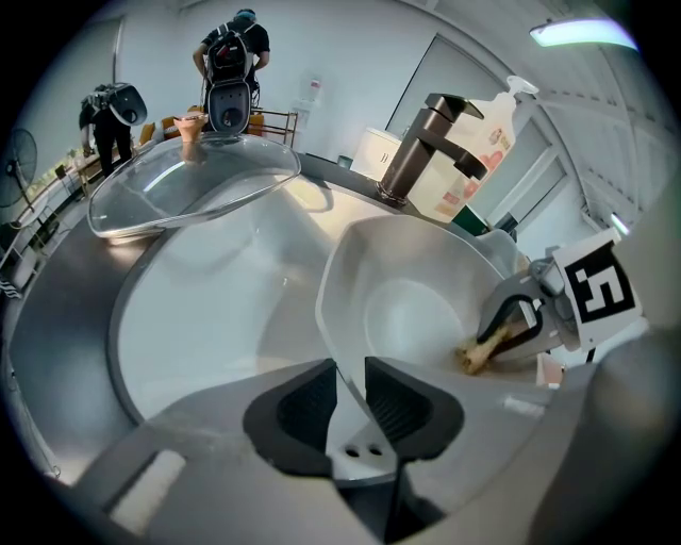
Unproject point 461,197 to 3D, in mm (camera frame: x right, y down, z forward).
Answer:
(210, -142, 234)

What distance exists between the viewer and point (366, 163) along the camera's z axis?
173.7 cm

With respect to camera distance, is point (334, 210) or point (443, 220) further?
point (443, 220)

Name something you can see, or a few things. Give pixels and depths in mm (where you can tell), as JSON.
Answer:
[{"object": "pan", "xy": [416, 310]}, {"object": "brush", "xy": [482, 350], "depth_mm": 143}]

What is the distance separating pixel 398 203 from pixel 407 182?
38mm

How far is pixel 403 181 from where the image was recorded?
22.6 cm

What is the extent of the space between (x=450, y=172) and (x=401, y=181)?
86 millimetres

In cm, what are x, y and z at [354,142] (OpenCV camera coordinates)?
(15.2, -189.9, 187.5)

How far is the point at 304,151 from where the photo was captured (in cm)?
195.7

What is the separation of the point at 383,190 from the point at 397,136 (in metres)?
2.456

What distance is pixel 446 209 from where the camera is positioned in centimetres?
25.3

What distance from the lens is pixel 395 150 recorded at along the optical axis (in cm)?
156.1

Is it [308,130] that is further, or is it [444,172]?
[308,130]

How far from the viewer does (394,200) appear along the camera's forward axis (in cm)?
25.0

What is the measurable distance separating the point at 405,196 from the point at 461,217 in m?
2.443

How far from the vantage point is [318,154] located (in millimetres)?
2059

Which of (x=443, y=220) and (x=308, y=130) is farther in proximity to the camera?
(x=308, y=130)

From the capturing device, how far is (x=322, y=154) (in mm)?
2054
